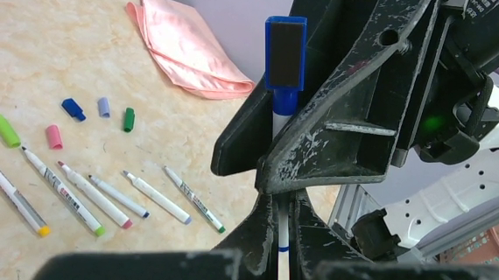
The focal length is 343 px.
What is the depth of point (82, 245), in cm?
36.9
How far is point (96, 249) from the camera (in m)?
0.375
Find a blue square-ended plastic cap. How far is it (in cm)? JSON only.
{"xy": [72, 107], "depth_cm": 45.2}
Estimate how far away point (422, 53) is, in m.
0.150
